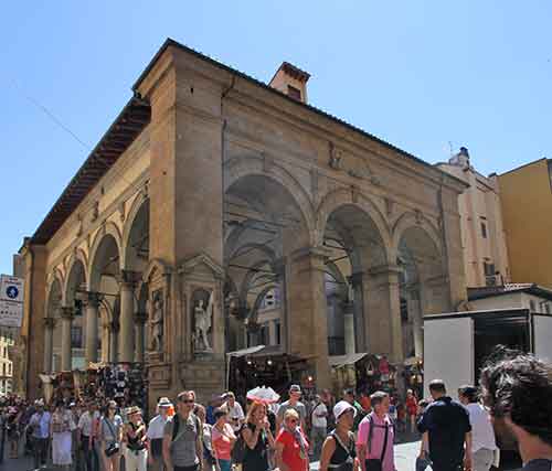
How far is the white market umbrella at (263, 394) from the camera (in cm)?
702.5
